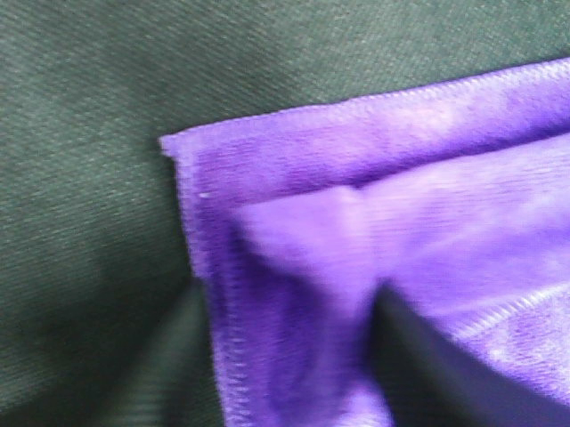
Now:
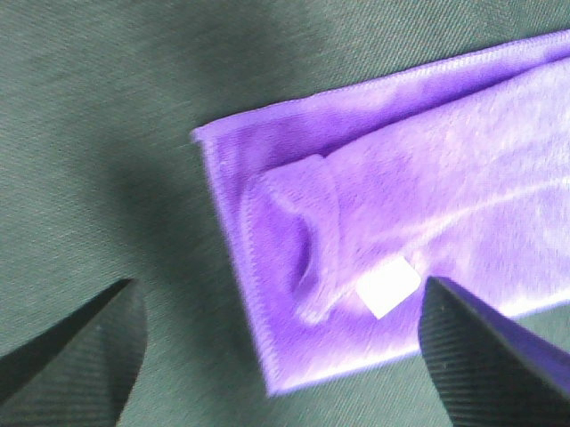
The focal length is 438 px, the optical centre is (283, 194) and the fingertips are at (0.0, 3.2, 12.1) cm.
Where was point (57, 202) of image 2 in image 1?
out of view
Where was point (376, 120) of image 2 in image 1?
[440, 144]
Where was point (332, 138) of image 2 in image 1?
[374, 167]
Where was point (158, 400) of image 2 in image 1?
out of view
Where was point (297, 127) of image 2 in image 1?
[321, 147]
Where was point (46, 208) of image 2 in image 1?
out of view
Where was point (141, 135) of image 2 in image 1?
[73, 144]
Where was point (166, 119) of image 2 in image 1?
[116, 121]
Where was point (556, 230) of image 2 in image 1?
out of view
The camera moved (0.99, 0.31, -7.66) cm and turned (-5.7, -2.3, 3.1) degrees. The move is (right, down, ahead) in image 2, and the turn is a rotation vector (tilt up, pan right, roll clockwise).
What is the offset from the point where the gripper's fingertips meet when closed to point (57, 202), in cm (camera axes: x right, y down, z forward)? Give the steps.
In image 1: out of view, so can't triangulate
Depth ≈ 20.2 cm
Right of the camera = (x - centre x) × depth / focal length = (57 - 283) × 20.2 / 438 = -10.4 cm
Down from the camera = (y - centre y) × depth / focal length = (202 - 194) × 20.2 / 438 = 0.4 cm
From the fingertips = (right, down, depth) - fingertips = (-10.4, 0.4, 20.2) - (0.0, 3.2, 12.1) = (-10.4, -2.8, 8.1) cm
Between the fingers? no
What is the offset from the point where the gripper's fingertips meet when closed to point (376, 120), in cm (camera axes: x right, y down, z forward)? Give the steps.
In image 1: (440, 144)
Lens distortion: small
With the camera's turn undone = (440, 144) rotated by (5.7, 2.3, -3.1) degrees = (459, 89)
Parallax in x = 459 - 376 = 83 px
Pixels from centre = 459 - 283 = 176 px
Depth = (focal length × move right - pixels from centre × move ahead) / parallax = (438 × 0.99 - 176 × (-7.66)) / 83 = (433.62 - (-1348.16)) / 83 = 1781.78 / 83 = 21.5 cm
Right of the camera = (x - centre x) × depth / focal length = (376 - 283) × 21.5 / 438 = 4.6 cm
Down from the camera = (y - centre y) × depth / focal length = (120 - 194) × 21.5 / 438 = -3.6 cm
From the fingertips = (right, down, depth) - fingertips = (4.6, -3.6, 21.5) - (0.0, 3.2, 12.1) = (4.6, -6.8, 9.4) cm
Between the fingers? no
